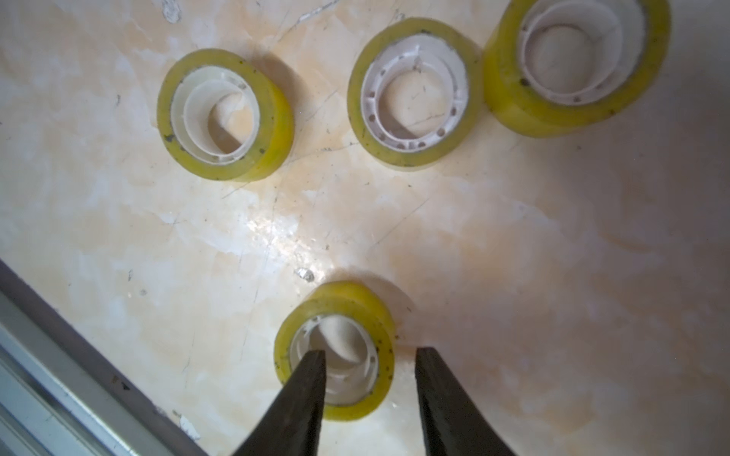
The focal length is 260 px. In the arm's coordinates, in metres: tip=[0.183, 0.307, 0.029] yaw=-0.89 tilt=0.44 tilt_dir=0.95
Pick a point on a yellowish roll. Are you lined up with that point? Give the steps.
Yellowish roll: at (214, 70)
Where the gripper would land: (368, 363)
Gap right in the picture ≈ -0.059 m
Gap up in the picture ≈ 0.105 m
Picture right, in the arm's axes = (cos(yaw), sin(yaw)) = (cos(-0.89), sin(-0.89)) = (0.629, -0.777)
Picture up, in the arm's axes = (-sin(yaw), cos(yaw)) = (0.777, 0.629)
Move = gap right × picture right + gap up × picture up = -0.059 × (0.629, -0.777) + 0.105 × (0.777, 0.629) = (0.044, 0.112) m
Goal = tip + move = (0.183, 0.307) + (0.044, 0.112) = (0.227, 0.419) m
Length of the move = √(0.044² + 0.112²) = 0.120 m
Lined up (within 0.02 m)? 0.120 ≥ 0.02, so no
